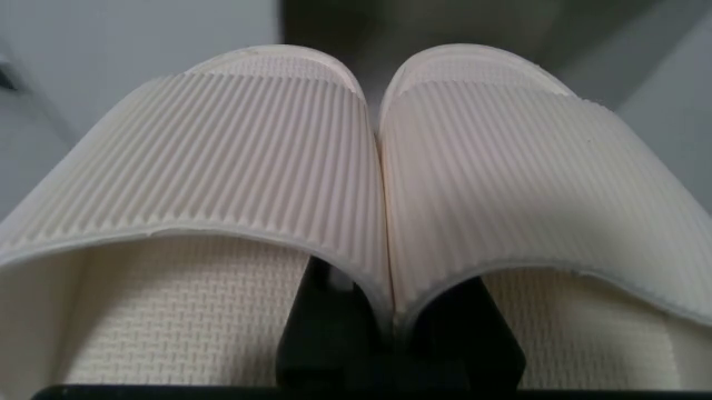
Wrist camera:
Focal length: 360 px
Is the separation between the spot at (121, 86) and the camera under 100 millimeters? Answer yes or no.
No.
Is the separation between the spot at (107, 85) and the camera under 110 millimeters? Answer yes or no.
No.
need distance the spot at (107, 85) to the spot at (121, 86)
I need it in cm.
1.0
